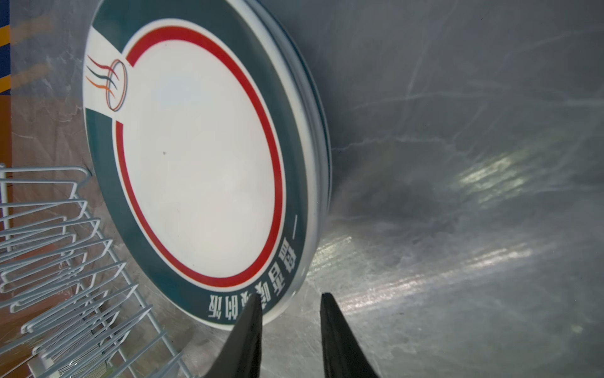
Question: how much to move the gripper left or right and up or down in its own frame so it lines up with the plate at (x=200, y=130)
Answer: Left 5.2 cm, up 5.8 cm

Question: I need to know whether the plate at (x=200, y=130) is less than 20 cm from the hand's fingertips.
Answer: Yes

